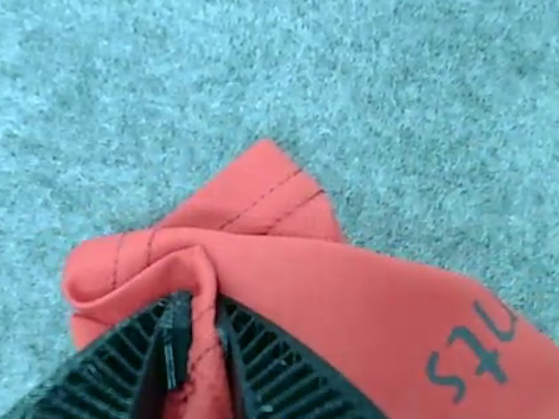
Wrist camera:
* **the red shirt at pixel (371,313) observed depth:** 14 centimetres
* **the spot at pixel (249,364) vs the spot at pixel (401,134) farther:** the spot at pixel (401,134)
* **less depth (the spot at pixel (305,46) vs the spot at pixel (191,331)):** the spot at pixel (191,331)
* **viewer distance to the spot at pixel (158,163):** 14 centimetres
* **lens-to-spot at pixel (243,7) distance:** 14 centimetres
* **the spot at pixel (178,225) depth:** 13 centimetres
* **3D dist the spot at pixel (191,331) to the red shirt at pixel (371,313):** 4 centimetres
